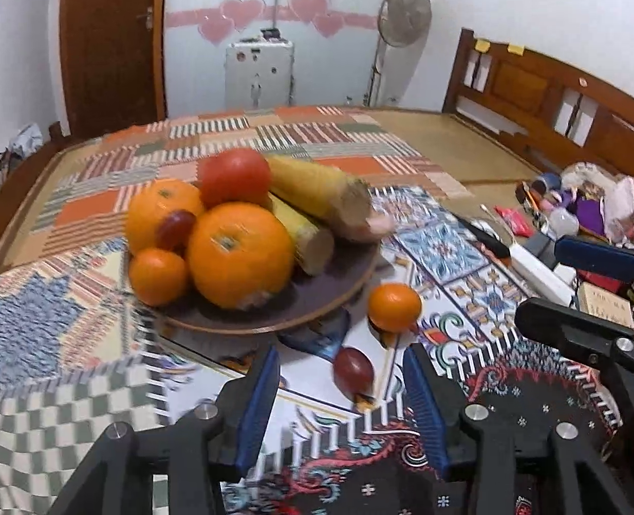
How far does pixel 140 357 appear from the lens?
17.0cm

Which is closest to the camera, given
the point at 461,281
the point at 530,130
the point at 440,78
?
the point at 461,281

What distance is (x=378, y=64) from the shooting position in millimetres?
1742

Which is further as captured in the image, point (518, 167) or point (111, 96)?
point (111, 96)

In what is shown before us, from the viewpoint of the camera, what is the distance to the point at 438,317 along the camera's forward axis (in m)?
0.208

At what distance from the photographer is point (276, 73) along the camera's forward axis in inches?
58.54

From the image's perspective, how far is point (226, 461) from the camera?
0.207 ft

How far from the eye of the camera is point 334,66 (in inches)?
74.39

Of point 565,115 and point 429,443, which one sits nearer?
point 429,443

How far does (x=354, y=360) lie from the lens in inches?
6.32

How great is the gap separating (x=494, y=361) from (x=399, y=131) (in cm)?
111.1

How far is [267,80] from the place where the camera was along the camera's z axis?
4.926ft

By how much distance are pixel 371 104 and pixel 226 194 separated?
2.188 metres

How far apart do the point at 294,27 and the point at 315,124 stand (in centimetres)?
115.6

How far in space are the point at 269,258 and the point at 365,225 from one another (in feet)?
0.264

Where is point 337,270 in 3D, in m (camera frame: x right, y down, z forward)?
(0.014, 0.009, 0.216)

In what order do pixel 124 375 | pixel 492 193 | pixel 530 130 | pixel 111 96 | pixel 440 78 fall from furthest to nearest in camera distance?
pixel 111 96
pixel 440 78
pixel 530 130
pixel 492 193
pixel 124 375

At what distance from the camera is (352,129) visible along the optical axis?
1.061 metres

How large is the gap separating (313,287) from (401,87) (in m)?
2.122

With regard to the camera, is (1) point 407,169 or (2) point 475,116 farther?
(2) point 475,116

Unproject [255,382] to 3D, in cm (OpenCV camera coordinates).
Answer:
(-2.0, 3.9, 9.2)

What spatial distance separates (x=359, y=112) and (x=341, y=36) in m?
0.989

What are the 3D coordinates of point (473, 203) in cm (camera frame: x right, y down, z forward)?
(40.2, -14.5, 74.0)
